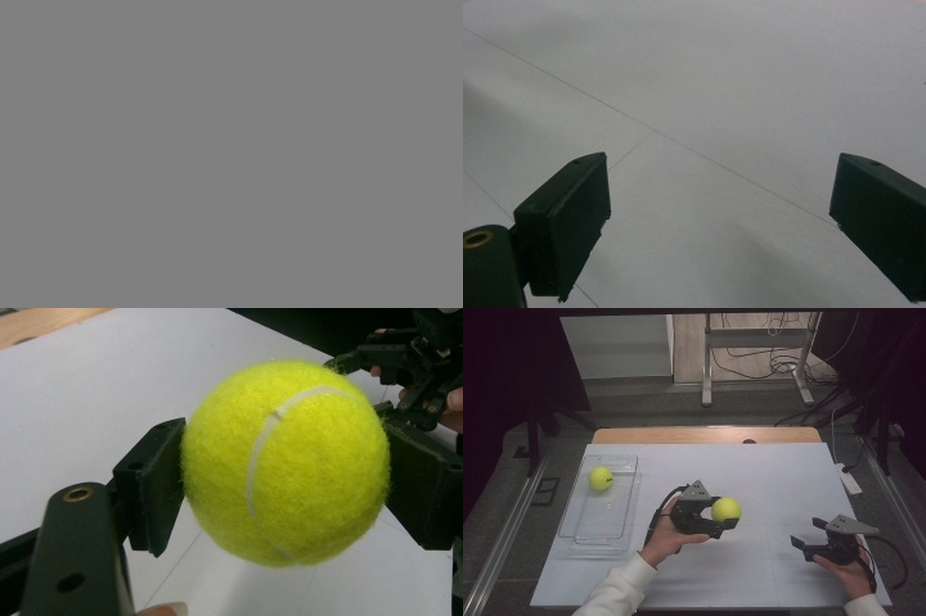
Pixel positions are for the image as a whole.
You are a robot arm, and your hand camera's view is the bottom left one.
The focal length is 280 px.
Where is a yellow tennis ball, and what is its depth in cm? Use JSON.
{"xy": [286, 462], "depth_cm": 7.7}
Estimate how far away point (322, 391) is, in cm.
8.2
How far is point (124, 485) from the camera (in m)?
0.075
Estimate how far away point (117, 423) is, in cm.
27.0
